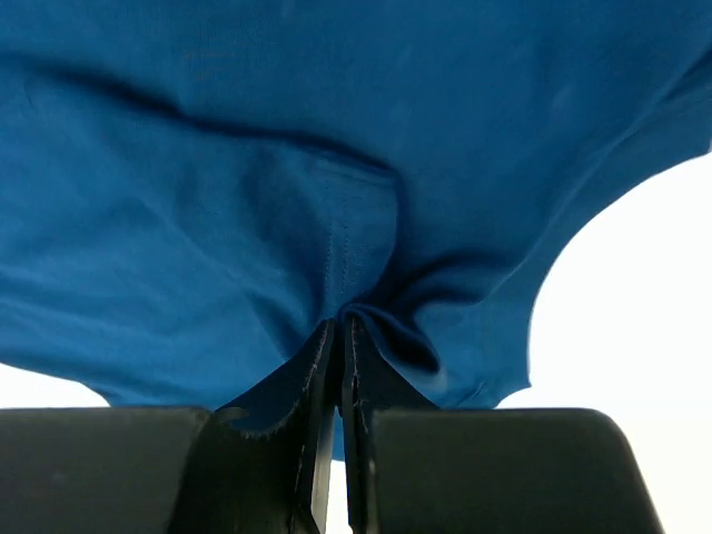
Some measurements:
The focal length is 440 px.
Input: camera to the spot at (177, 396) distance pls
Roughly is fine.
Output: Looks like 29 cm.
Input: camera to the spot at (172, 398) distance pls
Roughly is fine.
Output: Looks like 29 cm.
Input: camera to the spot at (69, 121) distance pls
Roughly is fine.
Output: Looks like 16 cm.
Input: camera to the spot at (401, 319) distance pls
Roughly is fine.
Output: Looks like 19 cm.
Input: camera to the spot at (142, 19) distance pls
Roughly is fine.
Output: Looks like 14 cm.
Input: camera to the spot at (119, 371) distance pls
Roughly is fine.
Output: Looks like 29 cm.
